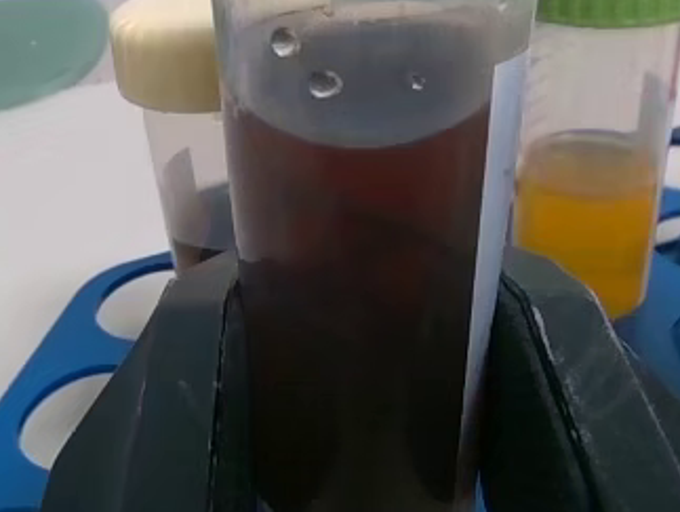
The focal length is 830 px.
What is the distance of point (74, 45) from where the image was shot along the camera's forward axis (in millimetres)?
465

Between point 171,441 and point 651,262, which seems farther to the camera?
point 651,262

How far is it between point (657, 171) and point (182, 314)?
0.118m

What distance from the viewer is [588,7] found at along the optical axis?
14.0 cm

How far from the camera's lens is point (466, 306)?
0.073 metres

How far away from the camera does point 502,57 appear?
6.6 centimetres

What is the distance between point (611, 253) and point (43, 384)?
11.6cm

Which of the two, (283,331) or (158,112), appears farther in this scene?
(158,112)

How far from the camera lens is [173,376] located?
68 millimetres

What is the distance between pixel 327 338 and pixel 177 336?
13 millimetres

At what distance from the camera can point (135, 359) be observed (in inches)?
2.79

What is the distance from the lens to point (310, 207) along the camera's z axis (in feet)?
0.223

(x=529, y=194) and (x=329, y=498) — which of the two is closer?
(x=329, y=498)

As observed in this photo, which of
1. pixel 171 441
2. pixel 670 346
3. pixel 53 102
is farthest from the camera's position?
pixel 53 102

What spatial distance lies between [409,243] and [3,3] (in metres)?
0.557

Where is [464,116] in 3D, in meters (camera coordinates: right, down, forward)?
(0.010, -0.011, 0.066)

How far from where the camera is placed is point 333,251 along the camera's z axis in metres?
0.069

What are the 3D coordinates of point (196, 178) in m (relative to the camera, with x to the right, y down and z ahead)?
(-0.025, -0.014, 0.144)

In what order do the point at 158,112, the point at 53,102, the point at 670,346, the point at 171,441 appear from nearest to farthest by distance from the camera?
the point at 171,441 → the point at 158,112 → the point at 670,346 → the point at 53,102

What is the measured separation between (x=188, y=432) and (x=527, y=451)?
0.028 m

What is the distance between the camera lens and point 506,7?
6.5cm

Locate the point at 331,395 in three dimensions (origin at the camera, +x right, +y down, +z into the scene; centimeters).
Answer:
(-0.1, 1.2, 7.5)

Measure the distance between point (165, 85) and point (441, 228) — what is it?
77mm
